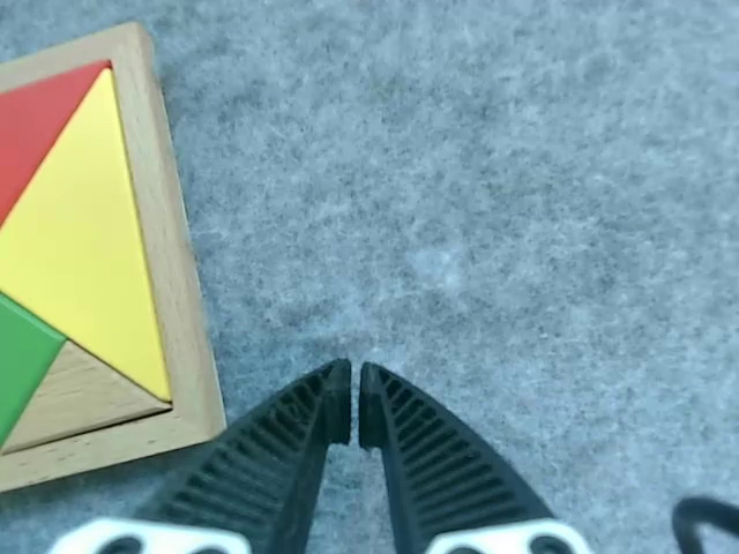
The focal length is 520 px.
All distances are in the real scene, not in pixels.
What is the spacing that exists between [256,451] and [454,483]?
0.118 ft

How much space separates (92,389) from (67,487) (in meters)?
0.032

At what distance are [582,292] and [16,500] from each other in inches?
6.47

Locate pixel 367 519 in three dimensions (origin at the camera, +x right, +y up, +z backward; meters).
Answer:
(-0.004, -0.062, -0.134)

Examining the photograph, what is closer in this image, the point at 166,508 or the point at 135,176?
the point at 166,508

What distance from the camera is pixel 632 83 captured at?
0.142m

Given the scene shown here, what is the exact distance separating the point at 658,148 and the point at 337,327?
9.8cm

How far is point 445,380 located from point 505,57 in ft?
0.300

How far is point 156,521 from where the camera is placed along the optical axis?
7.9 centimetres

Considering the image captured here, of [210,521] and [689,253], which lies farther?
[689,253]

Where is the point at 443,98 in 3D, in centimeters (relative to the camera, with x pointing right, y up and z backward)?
(1.7, 5.0, -14.7)

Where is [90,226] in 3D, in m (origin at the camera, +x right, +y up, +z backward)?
(-0.079, 0.014, -0.142)

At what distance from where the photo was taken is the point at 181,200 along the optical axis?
5.93 inches

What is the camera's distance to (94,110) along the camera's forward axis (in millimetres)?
147

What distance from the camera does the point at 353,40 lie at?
153 mm

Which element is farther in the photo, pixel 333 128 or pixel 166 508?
pixel 333 128

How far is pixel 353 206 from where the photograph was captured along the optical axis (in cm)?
14.6

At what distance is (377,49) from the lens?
0.151 m

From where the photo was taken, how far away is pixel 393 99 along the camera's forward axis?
149mm

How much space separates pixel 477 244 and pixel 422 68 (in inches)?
2.10

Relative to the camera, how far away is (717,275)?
0.436 ft
